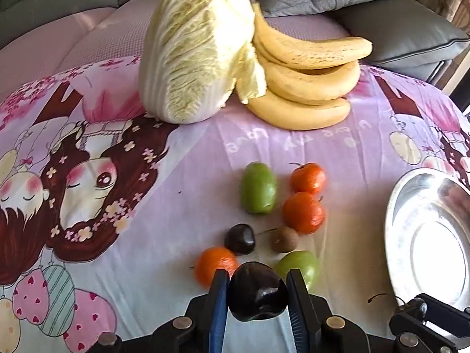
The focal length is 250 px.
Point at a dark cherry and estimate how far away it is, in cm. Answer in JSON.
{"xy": [258, 291], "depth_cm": 10.5}
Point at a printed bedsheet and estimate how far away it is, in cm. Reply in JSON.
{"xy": [135, 259], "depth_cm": 20.4}
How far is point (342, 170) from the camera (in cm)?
27.3
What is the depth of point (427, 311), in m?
0.141
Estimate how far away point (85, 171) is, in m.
0.232
